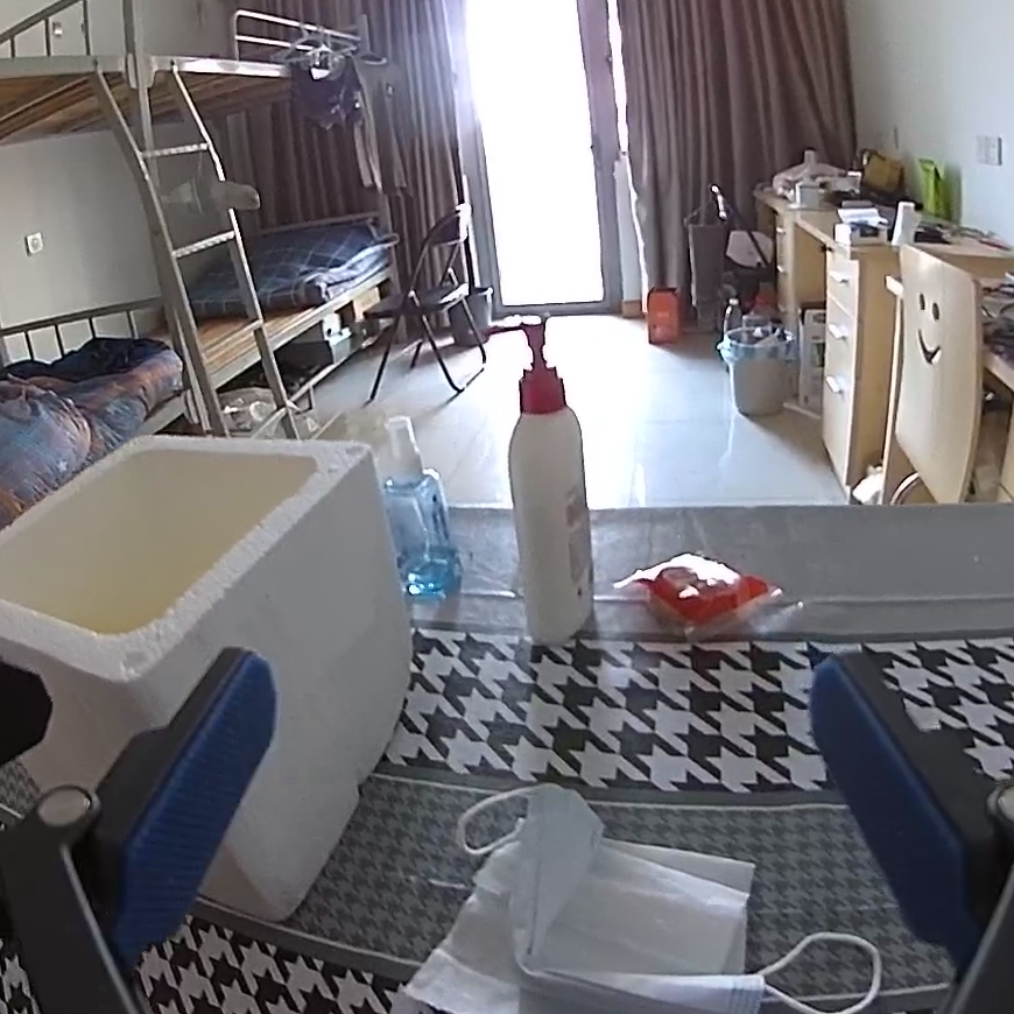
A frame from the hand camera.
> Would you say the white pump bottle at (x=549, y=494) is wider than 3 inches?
No
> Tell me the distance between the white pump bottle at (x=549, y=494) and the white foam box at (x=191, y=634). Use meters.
Around 0.224 meters
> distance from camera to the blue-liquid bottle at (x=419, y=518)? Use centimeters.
Around 47.9 centimeters
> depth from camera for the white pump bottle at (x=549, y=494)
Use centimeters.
Around 40.0 centimeters
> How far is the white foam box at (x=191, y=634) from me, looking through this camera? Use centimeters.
Around 21.8 centimeters
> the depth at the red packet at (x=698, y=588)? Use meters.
Around 0.438 meters
